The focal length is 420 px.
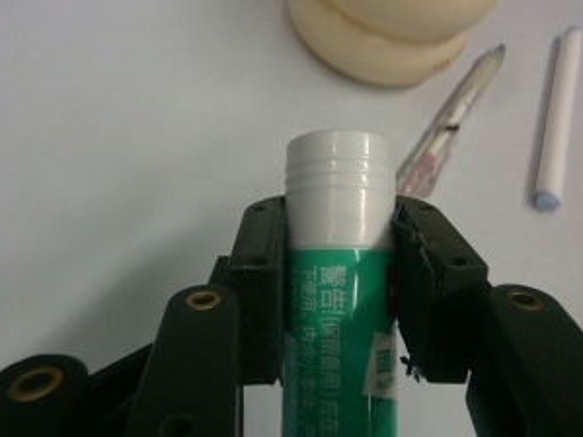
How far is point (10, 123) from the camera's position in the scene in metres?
0.18

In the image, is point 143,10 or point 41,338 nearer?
point 41,338

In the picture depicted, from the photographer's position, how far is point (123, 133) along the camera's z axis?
0.19 metres

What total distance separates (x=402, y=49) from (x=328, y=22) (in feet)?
0.12

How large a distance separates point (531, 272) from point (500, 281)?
0.064ft

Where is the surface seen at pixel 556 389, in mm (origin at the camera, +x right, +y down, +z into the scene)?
(33, 21, 52)

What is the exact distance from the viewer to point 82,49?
0.666 feet

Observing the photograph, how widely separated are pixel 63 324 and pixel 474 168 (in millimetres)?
202

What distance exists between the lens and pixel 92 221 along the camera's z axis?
0.17m

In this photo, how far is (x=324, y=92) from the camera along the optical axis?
22.1 cm

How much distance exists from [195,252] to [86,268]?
0.04 meters

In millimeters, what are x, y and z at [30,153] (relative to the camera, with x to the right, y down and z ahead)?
(-109, -27, 177)

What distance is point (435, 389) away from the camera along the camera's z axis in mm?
169

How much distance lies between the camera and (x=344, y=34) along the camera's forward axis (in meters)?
0.20

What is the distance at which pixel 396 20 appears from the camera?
184mm

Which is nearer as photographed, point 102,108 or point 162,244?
point 162,244

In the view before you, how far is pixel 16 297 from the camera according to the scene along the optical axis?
0.15m

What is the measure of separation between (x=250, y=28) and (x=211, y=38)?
0.02 metres

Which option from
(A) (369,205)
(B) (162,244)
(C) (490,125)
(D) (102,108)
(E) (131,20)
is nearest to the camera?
(A) (369,205)

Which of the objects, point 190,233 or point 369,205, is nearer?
point 369,205

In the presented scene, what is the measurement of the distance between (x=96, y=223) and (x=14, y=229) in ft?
0.10

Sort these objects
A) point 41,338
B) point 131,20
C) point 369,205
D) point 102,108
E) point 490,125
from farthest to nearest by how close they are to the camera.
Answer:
point 490,125 → point 131,20 → point 102,108 → point 41,338 → point 369,205

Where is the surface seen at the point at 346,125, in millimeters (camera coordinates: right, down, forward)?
(28, -47, 215)
